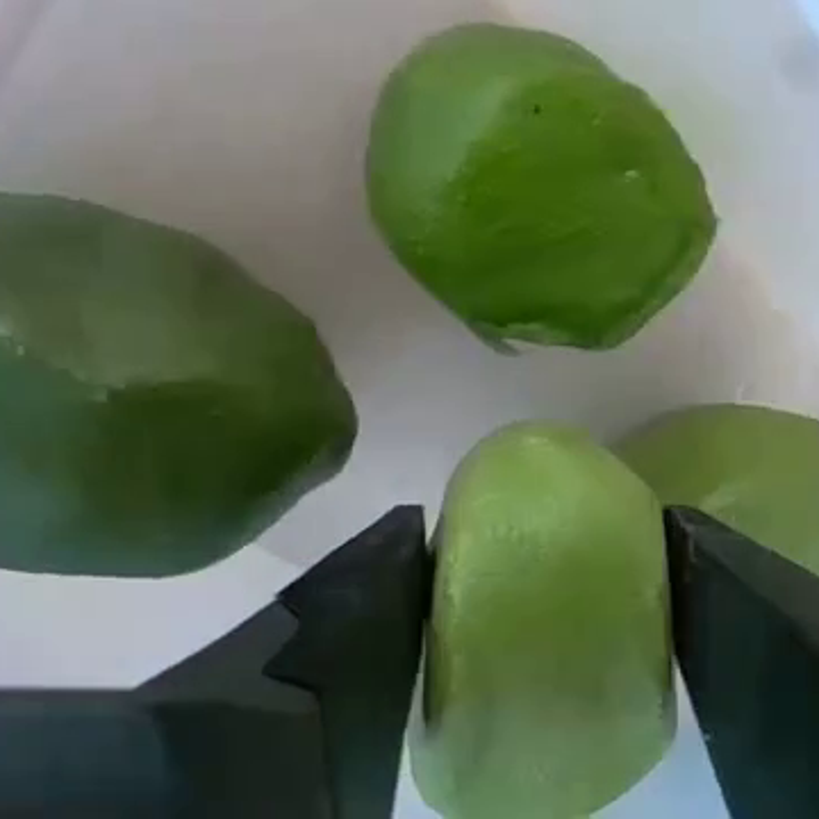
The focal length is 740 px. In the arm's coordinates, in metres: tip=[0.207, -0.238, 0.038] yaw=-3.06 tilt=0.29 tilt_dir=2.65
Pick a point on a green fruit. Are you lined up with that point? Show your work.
Green fruit: at (547, 615)
Spot straight below the gripper: (552, 544)
Gap right in the picture ≈ -0.008 m
Gap up in the picture ≈ 0.007 m (measured in the arm's xy plane; from this camera angle, the point appears below the landing spot)
Picture right, in the arm's axes = (cos(yaw), sin(yaw)) = (cos(-3.06), sin(-3.06)) = (-0.997, -0.082)
Picture up, in the arm's axes = (-sin(yaw), cos(yaw)) = (0.082, -0.997)
Move = gap right · picture right + gap up · picture up = -0.008 · (-0.997, -0.082) + 0.007 · (0.082, -0.997) = (0.009, -0.006) m
New position = tip + move = (0.207, -0.238) + (0.009, -0.006) = (0.216, -0.244) m
Length of the move = √(0.009² + (-0.006)²) = 0.011 m
Lined up (within 0.02 m)? 0.011 < 0.02, so yes
